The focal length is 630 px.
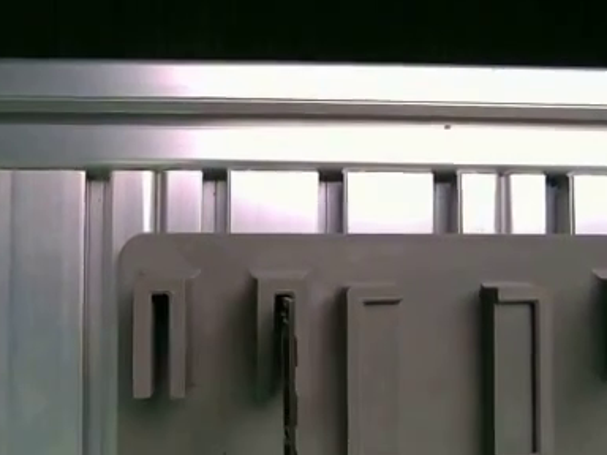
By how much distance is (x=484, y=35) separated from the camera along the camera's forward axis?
107.1cm

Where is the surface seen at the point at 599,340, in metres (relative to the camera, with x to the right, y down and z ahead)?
(0.099, 0.038, 0.216)

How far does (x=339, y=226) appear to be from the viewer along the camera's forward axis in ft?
0.715

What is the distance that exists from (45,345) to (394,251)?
0.394 ft

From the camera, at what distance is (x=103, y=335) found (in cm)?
20.2

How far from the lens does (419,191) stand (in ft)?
0.722

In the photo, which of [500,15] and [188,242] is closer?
[188,242]

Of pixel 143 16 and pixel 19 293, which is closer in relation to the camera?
pixel 19 293

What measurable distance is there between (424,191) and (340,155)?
0.103ft

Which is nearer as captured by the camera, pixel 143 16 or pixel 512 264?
pixel 512 264

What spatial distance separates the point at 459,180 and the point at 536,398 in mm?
76

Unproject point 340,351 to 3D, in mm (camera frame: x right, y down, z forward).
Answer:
(12, 41, 205)

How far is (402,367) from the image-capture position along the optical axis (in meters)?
0.208

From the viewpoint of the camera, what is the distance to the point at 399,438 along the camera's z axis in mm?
199

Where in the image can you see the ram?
(286, 394)

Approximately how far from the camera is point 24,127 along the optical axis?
0.674 ft

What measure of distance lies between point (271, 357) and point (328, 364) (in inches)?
0.75

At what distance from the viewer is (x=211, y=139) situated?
0.213m
